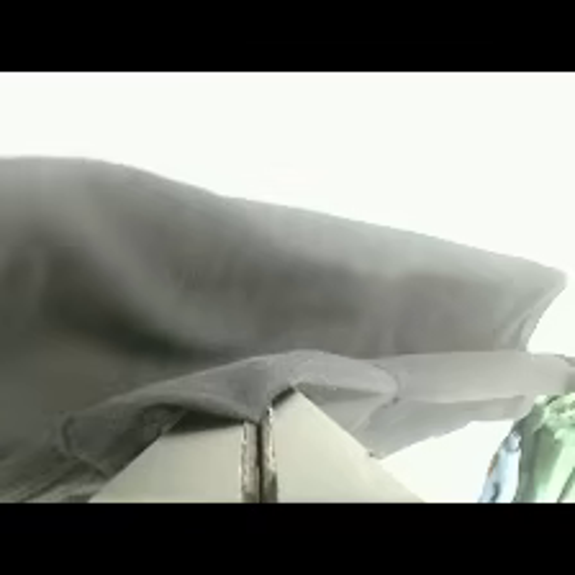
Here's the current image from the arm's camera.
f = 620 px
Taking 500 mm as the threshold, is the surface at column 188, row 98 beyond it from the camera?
no
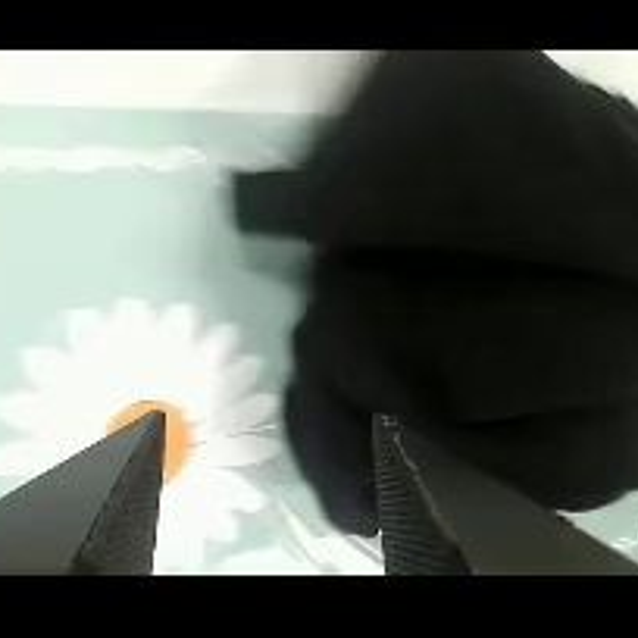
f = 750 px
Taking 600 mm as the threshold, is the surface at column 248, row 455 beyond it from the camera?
no
